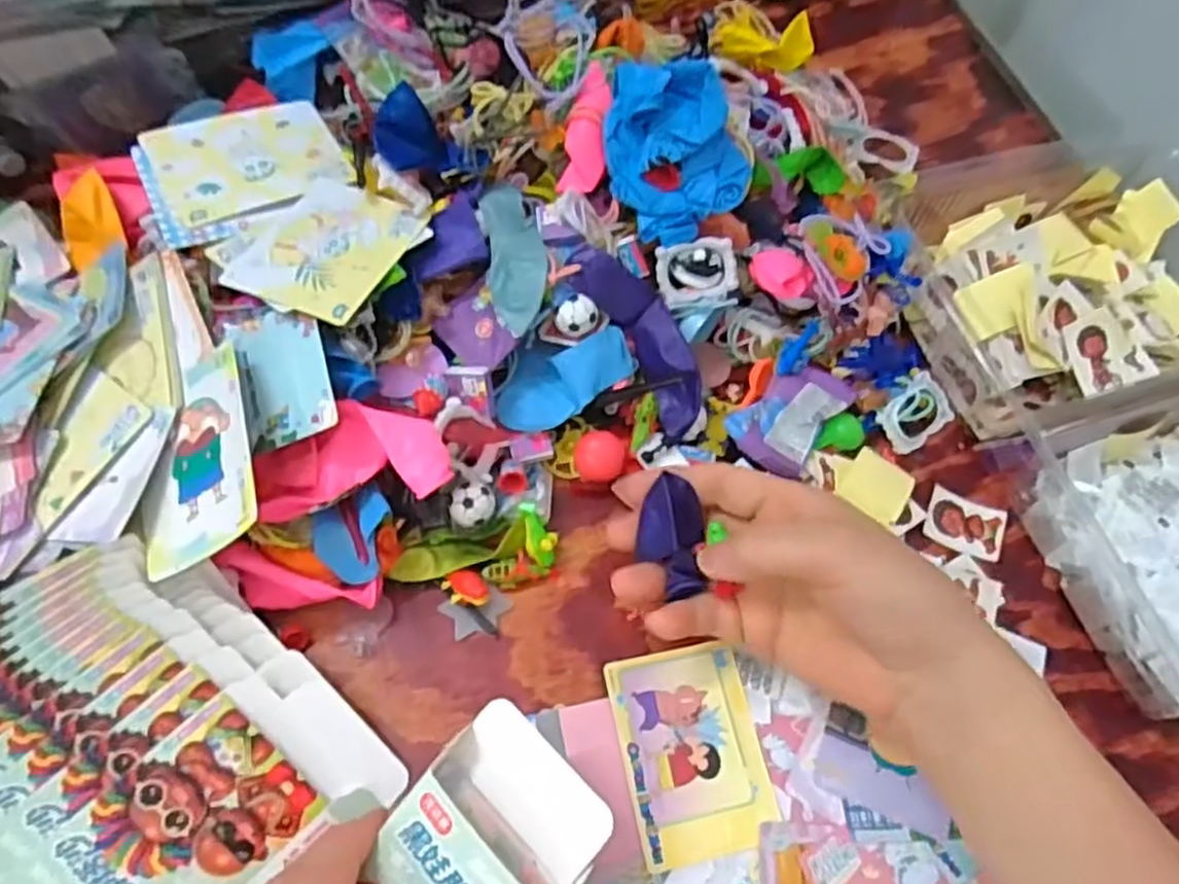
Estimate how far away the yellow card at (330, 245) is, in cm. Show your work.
Endpoints: (208, 255), (427, 220)
Real span: about 10.4 cm
Span in the image = sqrt((427 - 208)^2 + (255 - 220)^2) = 222 px
Focal length: about 770 px
Depth = focal length * real span / span in the image = 770 * 10.4 / 222 = 36.1 cm
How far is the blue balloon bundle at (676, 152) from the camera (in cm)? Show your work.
Endpoints: (676, 59), (676, 245)
Real span: about 9.7 cm
Span in the image = 245 - 59 = 186 px
Depth = focal length * real span / span in the image = 770 * 9.7 / 186 = 40.2 cm
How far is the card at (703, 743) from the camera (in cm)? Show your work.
Endpoints: (671, 649), (721, 858)
Real span: about 9.5 cm
Span in the image = sqrt((721 - 671)^2 + (858 - 649)^2) = 215 px
Depth = focal length * real span / span in the image = 770 * 9.5 / 215 = 34.0 cm
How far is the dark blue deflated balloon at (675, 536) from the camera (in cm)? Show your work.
Endpoints: (667, 472), (672, 602)
Real span: about 5.7 cm
Span in the image = sqrt((672 - 667)^2 + (602 - 472)^2) = 130 px
Depth = focal length * real span / span in the image = 770 * 5.7 / 130 = 33.8 cm
